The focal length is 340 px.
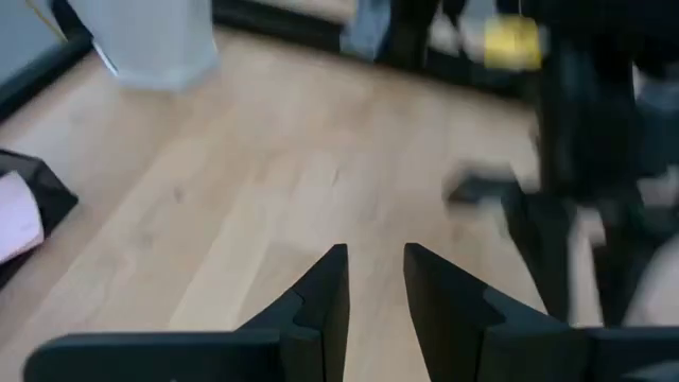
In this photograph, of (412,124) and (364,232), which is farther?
(412,124)

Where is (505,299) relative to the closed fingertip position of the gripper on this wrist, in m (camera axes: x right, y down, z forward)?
(0.022, 0.002, -0.042)

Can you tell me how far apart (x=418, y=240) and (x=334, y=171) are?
10.7cm

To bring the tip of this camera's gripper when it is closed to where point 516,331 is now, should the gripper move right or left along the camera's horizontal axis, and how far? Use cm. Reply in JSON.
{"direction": "right", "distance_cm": 1.7}

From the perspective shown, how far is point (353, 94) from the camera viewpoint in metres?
0.41

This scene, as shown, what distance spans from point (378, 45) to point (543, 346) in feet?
1.48

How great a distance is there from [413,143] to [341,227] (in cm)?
13.5

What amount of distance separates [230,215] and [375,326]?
15.6 cm

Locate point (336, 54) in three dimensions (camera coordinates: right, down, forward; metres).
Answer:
(-0.007, -0.186, 0.455)

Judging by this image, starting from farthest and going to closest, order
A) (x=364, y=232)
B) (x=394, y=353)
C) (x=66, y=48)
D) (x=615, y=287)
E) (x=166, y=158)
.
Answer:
(x=66, y=48), (x=166, y=158), (x=364, y=232), (x=394, y=353), (x=615, y=287)

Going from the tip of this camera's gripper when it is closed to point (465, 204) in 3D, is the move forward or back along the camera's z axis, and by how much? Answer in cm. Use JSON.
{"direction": "forward", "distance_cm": 11.7}

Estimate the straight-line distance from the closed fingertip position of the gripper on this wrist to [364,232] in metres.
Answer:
0.20

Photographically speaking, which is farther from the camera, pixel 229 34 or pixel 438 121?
pixel 229 34

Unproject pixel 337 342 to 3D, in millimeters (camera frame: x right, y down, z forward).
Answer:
(-1, 33, 76)

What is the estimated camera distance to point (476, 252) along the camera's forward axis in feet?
1.03

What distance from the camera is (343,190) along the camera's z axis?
0.34m

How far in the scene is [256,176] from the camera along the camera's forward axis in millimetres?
335

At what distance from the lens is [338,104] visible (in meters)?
0.40

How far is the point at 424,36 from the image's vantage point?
1.419ft

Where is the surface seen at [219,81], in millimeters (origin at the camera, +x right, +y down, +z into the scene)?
(-145, -134, 404)

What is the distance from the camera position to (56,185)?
275 mm

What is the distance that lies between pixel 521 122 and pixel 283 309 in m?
0.43

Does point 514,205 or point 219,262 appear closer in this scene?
point 514,205

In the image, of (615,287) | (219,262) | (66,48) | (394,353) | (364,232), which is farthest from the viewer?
(66,48)

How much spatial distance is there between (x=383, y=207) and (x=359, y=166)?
5.4 cm

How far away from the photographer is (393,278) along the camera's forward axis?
291mm

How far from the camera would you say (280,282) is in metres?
0.28
